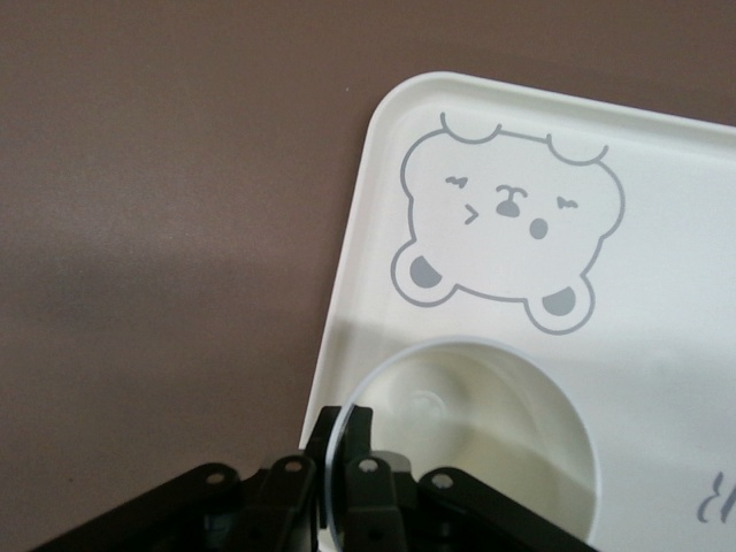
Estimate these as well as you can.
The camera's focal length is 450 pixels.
Input: How far is the white cup at (477, 443) to the point at (209, 483)? Answer in a sentence.
Output: Measured point to point, the white cup at (477, 443) and the point at (209, 483) are 11.9 cm apart.
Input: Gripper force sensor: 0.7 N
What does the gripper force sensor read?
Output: The gripper force sensor reads 0.7 N.
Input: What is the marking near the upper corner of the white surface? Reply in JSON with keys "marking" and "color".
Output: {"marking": "upside-down cartoon bear face with one eye winking", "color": "grey"}
Input: Estimate the camera's range to the point at (345, 328). Answer in a sentence.
Output: Looking through the camera, the point at (345, 328) is about 20.4 cm away.
Input: Need depth of the white cup at (477, 443) from the camera. Answer in a sentence.
Output: Seen from the camera, the white cup at (477, 443) lies at a depth of 19.0 cm.
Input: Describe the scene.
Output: A white tray with rounded corners and a grey cartoon bear drawing lies on a plain brown surface. A white cup sits on the tray, and the black gripper's fingers are on either side of its rim.
Input: Is the point at (482, 522) or the bear-face drawing at (506, 224) the nearer one? Answer in a sentence.
Output: Between the point at (482, 522) and the bear-face drawing at (506, 224), the one more in the foreground is the point at (482, 522).
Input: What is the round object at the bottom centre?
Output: It is a white cup, seen from above.
